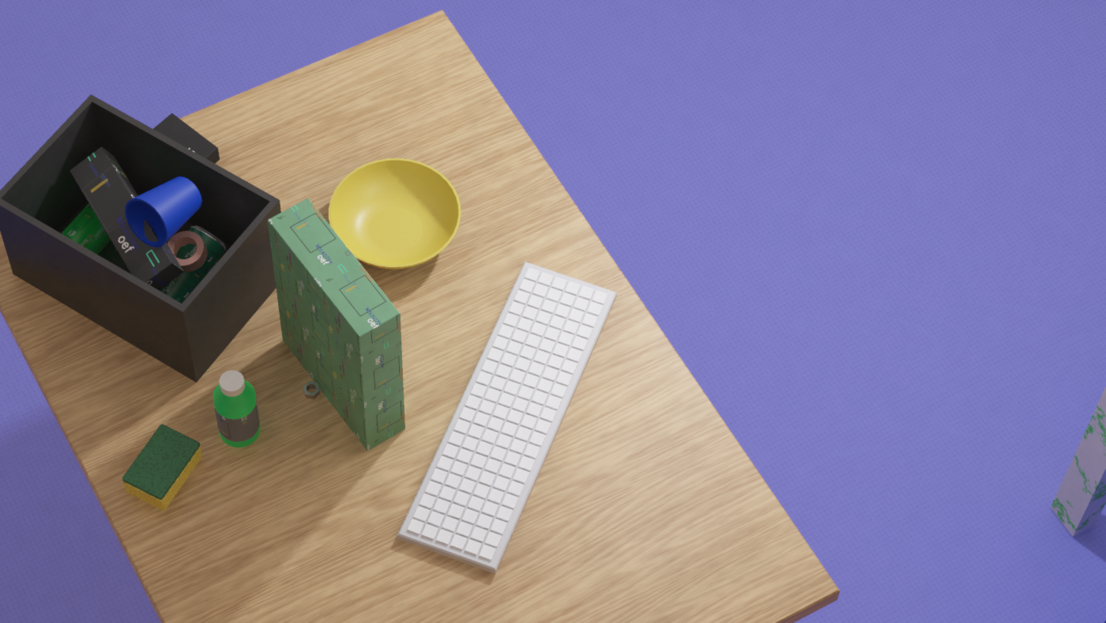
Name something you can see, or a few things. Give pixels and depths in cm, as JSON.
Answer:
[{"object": "cup", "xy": [163, 209], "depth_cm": 292.2}, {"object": "bowl", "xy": [395, 213], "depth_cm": 315.1}]

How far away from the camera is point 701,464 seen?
296.6 centimetres

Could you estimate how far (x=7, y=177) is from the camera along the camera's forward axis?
427.5 cm

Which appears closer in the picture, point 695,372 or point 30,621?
point 30,621

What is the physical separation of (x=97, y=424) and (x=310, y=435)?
26.9cm

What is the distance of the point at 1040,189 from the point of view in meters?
4.33

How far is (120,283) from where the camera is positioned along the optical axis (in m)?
2.90

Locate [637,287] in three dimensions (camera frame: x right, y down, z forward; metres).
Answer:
(0.152, -0.043, 4.191)

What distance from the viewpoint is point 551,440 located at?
9.721ft

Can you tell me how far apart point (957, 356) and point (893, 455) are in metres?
0.24

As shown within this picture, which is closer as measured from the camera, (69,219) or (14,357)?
(69,219)

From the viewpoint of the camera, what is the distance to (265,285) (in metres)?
3.05

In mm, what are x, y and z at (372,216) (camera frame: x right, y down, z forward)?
(-242, -128, 3147)

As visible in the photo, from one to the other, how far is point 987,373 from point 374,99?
138.8 centimetres

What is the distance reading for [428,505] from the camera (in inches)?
114.31

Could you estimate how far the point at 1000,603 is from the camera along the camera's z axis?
12.738 ft

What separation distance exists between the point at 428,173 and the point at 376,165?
0.232 feet

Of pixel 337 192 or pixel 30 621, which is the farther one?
pixel 30 621
